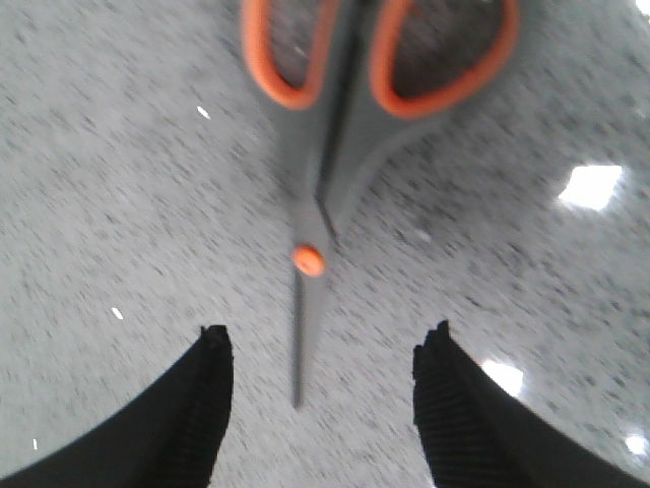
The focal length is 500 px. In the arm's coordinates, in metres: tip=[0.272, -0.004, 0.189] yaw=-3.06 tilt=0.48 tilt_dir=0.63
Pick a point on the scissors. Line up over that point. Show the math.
Scissors: at (339, 121)
Where the gripper would land: (407, 217)
Error right in the image ≈ -0.026 m
Error up in the image ≈ 0.030 m
Image right, in the arm's axes = (cos(yaw), sin(yaw)) = (cos(-3.06), sin(-3.06)) = (-0.997, -0.082)
Image up, in the arm's axes = (-sin(yaw), cos(yaw)) = (0.082, -0.997)
Move = error right × image right + error up × image up = -0.026 × (-0.997, -0.082) + 0.030 × (0.082, -0.997) = (0.028, -0.028) m
Target = tip + move = (0.272, -0.004) + (0.028, -0.028) = (0.300, -0.032) m
Distance to move = √(0.028² + (-0.028)²) = 0.040 m
Lined up before the move (within 0.02 m)? 0.040 ≥ 0.02, so no
